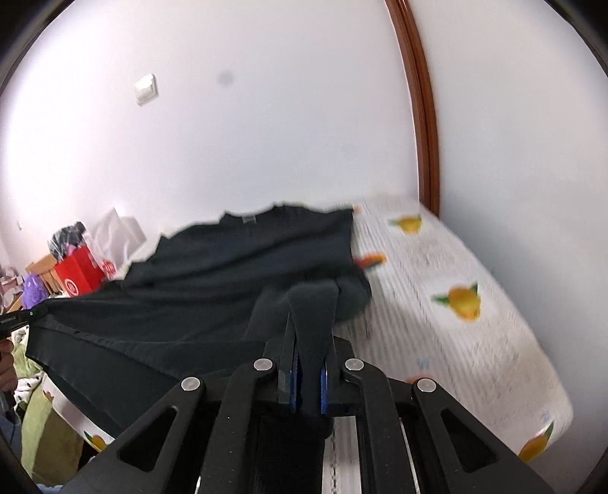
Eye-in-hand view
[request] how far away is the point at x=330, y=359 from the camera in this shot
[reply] The depth is 84 mm.
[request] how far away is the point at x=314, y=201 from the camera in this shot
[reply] The depth is 695 mm.
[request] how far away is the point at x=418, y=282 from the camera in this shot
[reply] The depth is 320 mm.
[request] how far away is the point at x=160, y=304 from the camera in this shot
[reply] The depth is 340 mm.
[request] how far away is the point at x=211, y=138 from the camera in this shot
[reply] The depth is 608 mm.
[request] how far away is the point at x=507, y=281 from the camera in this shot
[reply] The depth is 369 mm.
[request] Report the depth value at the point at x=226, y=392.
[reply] It's about 61 mm away.
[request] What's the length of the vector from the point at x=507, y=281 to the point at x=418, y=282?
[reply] About 270 mm apart.
